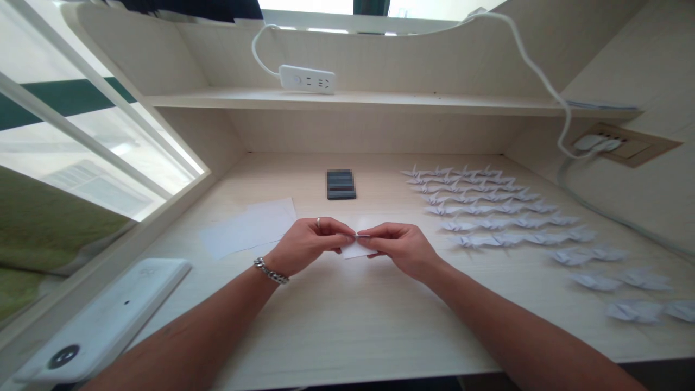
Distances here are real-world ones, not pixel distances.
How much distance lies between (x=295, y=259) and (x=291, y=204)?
225 mm

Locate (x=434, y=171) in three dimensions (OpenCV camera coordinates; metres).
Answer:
(0.245, -0.102, 0.527)

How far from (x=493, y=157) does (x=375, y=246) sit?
0.727 m

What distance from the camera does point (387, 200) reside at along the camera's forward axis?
421 mm

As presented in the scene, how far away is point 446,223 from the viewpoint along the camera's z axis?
0.362 metres

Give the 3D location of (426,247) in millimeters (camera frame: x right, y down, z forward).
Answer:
(95, 90, 226)

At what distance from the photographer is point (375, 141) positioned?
2.087 feet

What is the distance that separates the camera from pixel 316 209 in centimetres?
39.4

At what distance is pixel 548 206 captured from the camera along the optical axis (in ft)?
1.332

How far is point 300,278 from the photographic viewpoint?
0.895 ft

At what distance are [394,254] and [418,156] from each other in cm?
57.2

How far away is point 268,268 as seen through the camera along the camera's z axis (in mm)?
205

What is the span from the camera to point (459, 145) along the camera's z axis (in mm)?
657

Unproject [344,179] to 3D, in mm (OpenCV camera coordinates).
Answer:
(-29, -63, 481)

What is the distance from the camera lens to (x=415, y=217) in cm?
38.0
